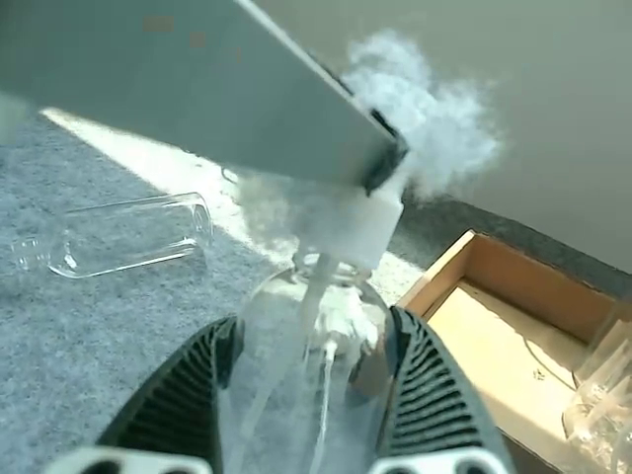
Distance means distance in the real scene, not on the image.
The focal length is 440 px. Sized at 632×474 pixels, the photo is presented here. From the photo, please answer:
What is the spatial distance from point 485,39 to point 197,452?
1.344 ft

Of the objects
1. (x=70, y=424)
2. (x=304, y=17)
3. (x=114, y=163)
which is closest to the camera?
(x=70, y=424)

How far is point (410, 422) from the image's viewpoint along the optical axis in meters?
0.083

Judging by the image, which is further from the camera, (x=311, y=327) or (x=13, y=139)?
(x=13, y=139)

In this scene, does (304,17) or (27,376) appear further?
(304,17)

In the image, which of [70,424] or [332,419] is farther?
[70,424]

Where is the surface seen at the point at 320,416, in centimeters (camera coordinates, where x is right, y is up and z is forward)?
(-0.2, -4.4, 10.9)

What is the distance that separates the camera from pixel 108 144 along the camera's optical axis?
427 millimetres

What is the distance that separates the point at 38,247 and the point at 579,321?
367 millimetres

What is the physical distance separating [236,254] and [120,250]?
7.7cm

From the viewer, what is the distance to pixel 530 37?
370mm

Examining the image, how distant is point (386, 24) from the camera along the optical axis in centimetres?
43.2

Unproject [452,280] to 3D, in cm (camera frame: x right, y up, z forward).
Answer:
(9.3, -3.2, 32.9)

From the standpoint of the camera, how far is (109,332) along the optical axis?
0.814 feet

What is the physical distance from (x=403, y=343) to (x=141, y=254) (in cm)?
24.4

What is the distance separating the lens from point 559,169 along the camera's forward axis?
0.400 meters

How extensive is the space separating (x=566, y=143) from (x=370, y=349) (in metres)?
0.358

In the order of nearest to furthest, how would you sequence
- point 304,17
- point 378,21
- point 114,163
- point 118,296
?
point 118,296 < point 114,163 < point 378,21 < point 304,17

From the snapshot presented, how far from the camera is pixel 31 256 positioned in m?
0.286

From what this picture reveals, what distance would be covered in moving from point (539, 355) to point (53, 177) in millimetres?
390

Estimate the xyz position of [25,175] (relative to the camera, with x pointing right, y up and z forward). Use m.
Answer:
(-0.244, 0.050, 0.360)

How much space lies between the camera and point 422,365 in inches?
3.88

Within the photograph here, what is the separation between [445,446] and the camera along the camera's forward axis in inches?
3.01
